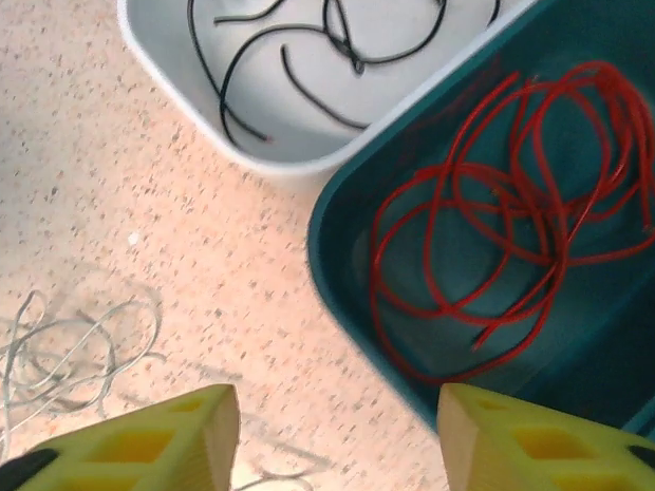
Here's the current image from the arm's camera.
measured depth of the teal tray near <328, 259> ... 20.0cm
depth reading for pixel <522, 128> ... 25.1cm
depth to pixel <424, 189> ... 24.8cm
pixel <358, 313> z distance from camera ... 22.9cm
range to pixel <638, 280> ... 23.1cm
pixel <358, 313> / the teal tray near <328, 259> distance ... 4.6cm
pixel <424, 341> camera distance ... 23.2cm
